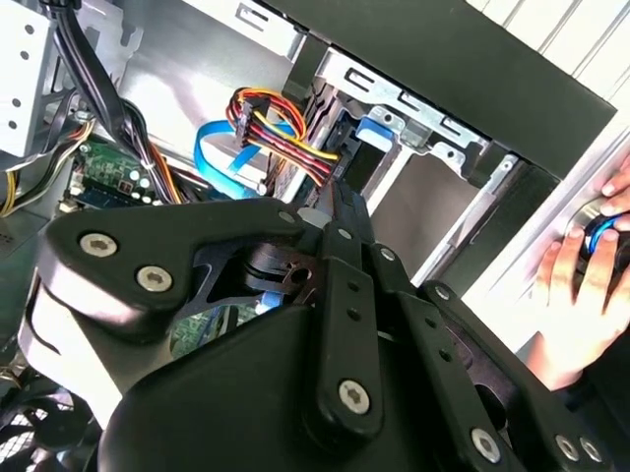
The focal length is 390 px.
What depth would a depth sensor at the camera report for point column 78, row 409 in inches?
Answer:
about 13.8 in
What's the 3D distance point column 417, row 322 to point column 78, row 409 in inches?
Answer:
about 14.8 in
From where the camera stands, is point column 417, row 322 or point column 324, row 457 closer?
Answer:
point column 324, row 457
